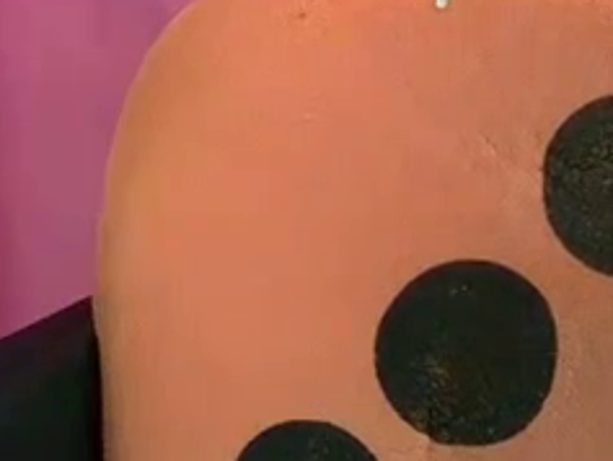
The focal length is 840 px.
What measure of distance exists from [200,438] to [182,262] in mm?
17

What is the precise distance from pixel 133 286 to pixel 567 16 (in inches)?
1.90

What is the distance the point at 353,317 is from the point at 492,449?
0.018 m

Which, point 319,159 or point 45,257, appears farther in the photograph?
point 45,257

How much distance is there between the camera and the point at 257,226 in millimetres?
81

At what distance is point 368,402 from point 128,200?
3.0cm

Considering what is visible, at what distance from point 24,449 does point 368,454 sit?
31 mm

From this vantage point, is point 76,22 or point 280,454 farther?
point 76,22

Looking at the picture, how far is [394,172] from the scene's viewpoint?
78mm

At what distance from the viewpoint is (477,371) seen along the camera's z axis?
0.259 ft

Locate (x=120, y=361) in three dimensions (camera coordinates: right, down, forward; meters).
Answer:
(-0.018, 0.013, 0.086)

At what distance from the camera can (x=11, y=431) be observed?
0.255 feet

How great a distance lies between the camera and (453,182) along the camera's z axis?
77mm

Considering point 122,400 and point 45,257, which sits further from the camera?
point 45,257

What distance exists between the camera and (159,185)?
82 millimetres

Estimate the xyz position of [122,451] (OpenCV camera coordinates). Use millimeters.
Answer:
(-18, 22, 87)

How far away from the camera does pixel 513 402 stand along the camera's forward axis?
0.079m

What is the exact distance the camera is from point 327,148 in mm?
79

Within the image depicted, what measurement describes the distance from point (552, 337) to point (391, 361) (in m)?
0.015

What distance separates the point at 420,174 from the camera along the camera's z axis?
7.8 centimetres

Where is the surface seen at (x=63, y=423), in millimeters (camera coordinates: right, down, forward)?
(-23, 18, 86)
